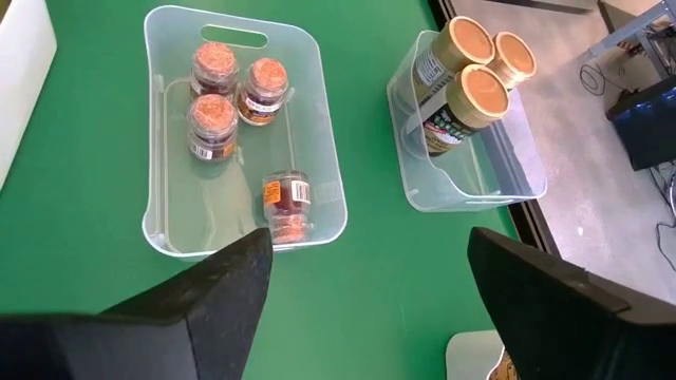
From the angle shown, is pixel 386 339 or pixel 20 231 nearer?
pixel 20 231

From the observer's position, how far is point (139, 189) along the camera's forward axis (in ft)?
0.937

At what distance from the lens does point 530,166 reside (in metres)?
0.400

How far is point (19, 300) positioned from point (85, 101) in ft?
0.532

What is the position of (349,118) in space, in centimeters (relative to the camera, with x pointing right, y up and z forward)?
(1.5, 7.9, 39.8)

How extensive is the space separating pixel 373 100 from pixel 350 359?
0.287m

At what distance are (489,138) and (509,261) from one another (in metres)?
0.414

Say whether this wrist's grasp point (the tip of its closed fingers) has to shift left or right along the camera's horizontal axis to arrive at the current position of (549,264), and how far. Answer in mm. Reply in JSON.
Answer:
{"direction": "right", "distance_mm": 38}

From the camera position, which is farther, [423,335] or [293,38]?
[423,335]

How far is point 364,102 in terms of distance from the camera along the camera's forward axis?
0.416 m

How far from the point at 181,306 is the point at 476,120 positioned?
0.326 meters

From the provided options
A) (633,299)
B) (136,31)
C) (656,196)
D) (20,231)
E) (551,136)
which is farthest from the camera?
(656,196)

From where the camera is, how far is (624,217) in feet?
6.678

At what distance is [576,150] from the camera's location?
2074 millimetres

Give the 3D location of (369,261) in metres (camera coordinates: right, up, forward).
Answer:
(0.034, -0.075, 0.347)

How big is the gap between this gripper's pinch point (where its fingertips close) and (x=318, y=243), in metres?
0.141

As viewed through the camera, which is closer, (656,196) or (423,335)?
(423,335)

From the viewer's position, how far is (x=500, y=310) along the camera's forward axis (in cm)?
9.1

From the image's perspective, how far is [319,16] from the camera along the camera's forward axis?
435 millimetres

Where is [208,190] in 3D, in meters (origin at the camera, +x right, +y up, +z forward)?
(-0.114, -0.003, 0.307)

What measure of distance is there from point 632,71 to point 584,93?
0.821 m

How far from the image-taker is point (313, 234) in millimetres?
290

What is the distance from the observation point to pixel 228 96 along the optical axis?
0.310 m

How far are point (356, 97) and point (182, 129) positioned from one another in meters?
0.201

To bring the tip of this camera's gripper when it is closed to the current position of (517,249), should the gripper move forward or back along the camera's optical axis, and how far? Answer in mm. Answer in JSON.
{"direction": "back", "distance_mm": 23}

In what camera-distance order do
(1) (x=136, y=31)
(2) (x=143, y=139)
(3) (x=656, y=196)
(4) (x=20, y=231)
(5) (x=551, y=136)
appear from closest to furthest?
(4) (x=20, y=231) → (2) (x=143, y=139) → (1) (x=136, y=31) → (5) (x=551, y=136) → (3) (x=656, y=196)

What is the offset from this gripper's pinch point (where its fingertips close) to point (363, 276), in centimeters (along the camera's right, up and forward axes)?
(1.7, -6.9, 23.0)
